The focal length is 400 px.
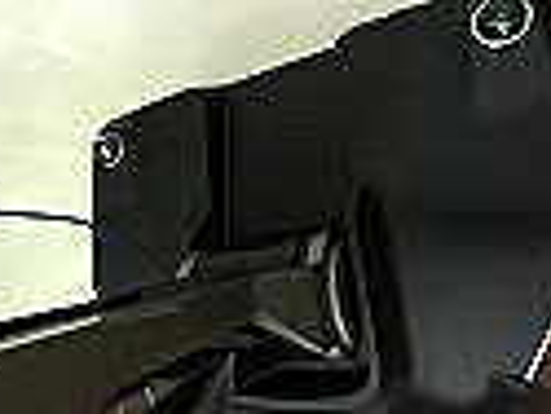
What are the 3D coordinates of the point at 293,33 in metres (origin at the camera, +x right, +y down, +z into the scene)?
(0.036, -0.347, 0.789)

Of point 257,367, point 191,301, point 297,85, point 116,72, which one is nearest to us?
point 191,301

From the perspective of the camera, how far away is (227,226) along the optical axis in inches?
21.25

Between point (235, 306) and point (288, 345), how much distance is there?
0.082m

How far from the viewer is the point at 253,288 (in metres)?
0.318

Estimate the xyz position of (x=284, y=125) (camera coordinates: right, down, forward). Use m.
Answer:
(0.012, -0.110, 0.534)

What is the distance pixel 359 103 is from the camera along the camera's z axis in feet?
1.436

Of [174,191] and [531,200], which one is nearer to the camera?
[531,200]

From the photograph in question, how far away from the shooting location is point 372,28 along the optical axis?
1.451 ft

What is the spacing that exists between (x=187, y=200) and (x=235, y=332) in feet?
0.874

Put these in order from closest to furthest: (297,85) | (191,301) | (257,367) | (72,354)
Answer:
(72,354) → (191,301) → (257,367) → (297,85)

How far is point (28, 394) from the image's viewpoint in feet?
0.549

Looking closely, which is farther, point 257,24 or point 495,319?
point 257,24

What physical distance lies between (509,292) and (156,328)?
312mm

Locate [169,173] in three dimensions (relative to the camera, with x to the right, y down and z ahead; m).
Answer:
(-0.148, -0.047, 0.572)

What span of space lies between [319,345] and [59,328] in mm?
197

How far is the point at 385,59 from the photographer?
1.417 feet

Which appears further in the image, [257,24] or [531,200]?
[257,24]

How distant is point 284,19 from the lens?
791mm

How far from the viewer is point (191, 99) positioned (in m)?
0.570

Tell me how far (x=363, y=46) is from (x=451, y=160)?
165mm

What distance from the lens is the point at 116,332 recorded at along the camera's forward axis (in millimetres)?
202
